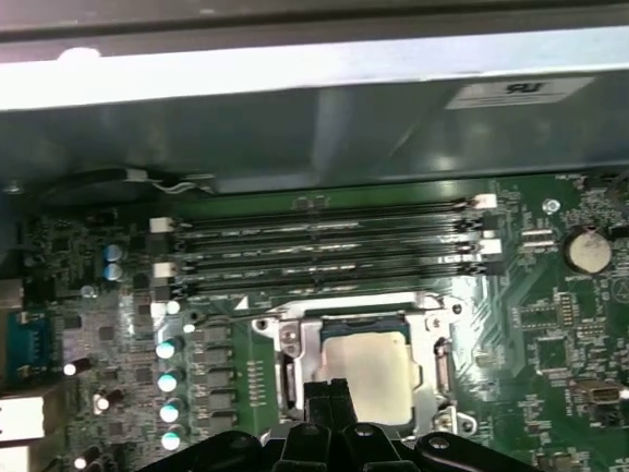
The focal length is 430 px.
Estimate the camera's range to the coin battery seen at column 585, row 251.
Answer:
The coin battery seen at column 585, row 251 sits about 21.0 centimetres away.
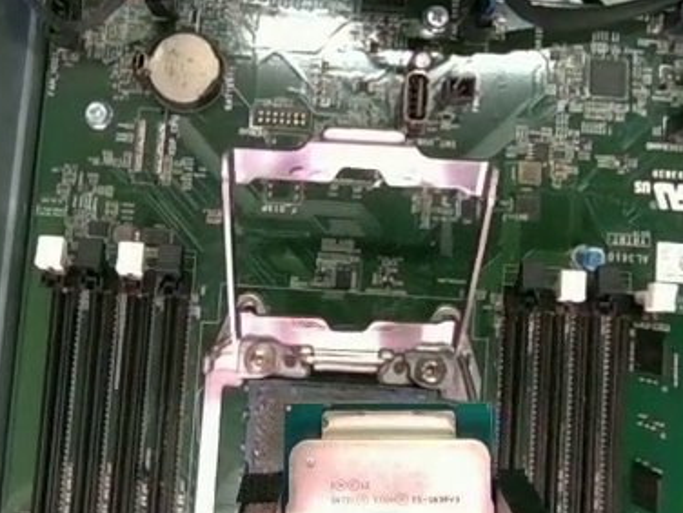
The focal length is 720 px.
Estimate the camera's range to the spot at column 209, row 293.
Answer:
The spot at column 209, row 293 sits about 20.2 centimetres away.
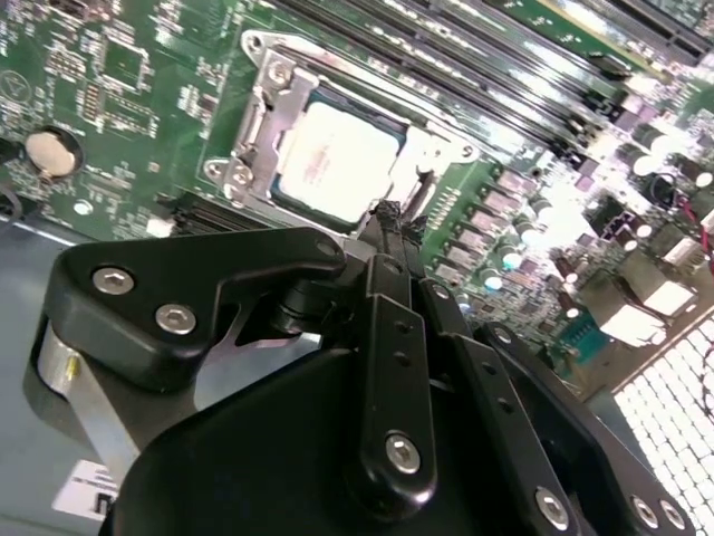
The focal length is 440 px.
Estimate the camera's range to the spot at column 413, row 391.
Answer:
The spot at column 413, row 391 sits about 7.5 centimetres away.
